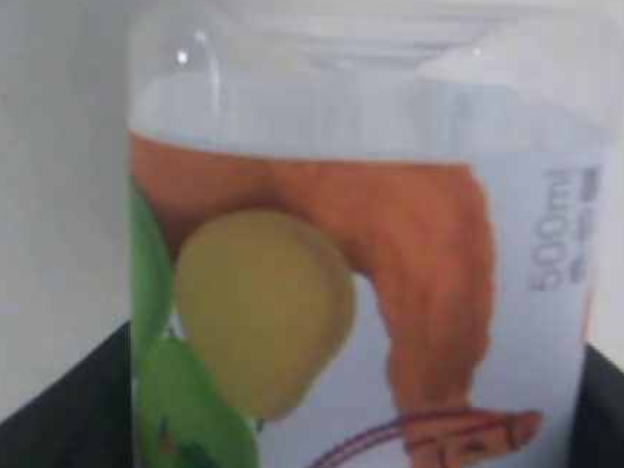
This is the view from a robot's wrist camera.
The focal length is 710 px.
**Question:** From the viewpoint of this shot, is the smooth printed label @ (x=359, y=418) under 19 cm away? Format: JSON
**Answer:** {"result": true}

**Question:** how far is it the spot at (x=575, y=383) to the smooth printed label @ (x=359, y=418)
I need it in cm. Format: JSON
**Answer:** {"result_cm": 3.3}

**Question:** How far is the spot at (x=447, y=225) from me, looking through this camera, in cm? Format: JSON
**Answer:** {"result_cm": 7.5}

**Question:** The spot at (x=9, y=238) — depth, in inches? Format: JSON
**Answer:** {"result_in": 7.5}

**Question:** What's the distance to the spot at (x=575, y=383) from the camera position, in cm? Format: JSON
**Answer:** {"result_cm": 9.6}

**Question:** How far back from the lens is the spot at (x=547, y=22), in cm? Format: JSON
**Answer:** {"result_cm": 20.6}

